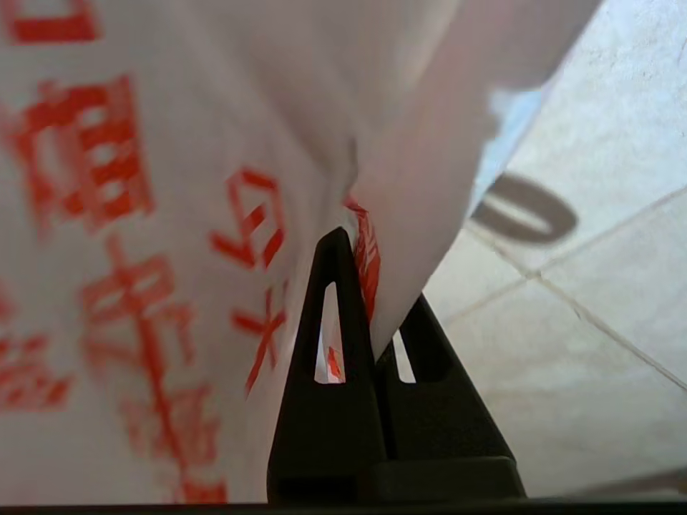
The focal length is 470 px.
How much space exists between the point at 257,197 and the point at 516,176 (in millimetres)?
105

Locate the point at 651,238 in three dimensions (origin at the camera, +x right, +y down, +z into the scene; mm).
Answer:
(143, -9, 226)

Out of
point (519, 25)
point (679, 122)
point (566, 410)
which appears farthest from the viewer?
point (566, 410)

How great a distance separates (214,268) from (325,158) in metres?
0.06

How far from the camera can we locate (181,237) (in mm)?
160

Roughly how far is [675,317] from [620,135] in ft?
0.50

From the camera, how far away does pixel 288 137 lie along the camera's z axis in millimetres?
143

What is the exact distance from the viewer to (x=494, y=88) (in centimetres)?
14.3

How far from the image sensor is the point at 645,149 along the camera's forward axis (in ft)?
0.61

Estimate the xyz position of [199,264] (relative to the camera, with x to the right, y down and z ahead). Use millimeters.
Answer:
(-53, 3, 166)

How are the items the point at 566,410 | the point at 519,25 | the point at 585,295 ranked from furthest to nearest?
the point at 566,410
the point at 585,295
the point at 519,25

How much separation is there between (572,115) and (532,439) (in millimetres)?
306

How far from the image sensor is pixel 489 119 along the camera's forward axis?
0.492 feet

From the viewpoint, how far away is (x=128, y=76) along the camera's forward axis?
12.6 centimetres

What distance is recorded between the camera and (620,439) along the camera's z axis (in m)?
0.39

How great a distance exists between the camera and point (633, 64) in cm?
16.1

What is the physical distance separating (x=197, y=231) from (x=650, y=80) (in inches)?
6.45

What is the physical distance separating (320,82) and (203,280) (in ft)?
0.27

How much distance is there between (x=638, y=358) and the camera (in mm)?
311

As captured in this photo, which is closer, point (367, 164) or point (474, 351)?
point (367, 164)

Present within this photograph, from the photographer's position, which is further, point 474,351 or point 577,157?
point 474,351

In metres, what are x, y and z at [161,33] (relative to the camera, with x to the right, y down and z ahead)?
(-0.048, -0.059, 0.120)

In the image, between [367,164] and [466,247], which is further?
[466,247]
